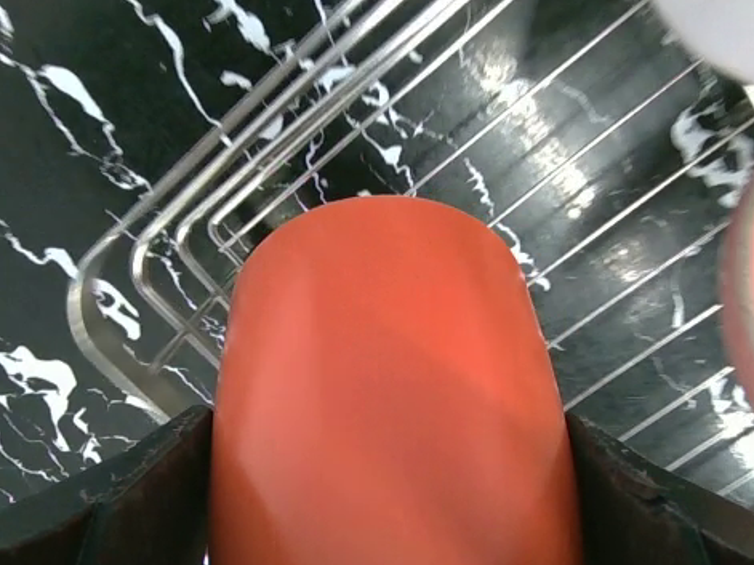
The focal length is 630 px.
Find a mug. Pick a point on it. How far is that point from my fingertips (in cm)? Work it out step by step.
Where the fingertips would meet: pixel (397, 423), depth ≈ 14.9 cm
Mug: pixel (394, 552), depth ≈ 9.2 cm
Ahead = object depth − fingertip depth = 9.2 − 14.9 = -5.7 cm
Right of the fingertips ≈ 0.0 cm
Down from the fingertips ≈ 1.2 cm
Straight-line distance = √(ahead² + right² + down²) = √((-5.7)² + 0.0² + 1.2²) = 5.8 cm
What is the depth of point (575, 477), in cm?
12.6
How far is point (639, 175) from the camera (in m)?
0.266
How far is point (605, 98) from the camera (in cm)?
25.4
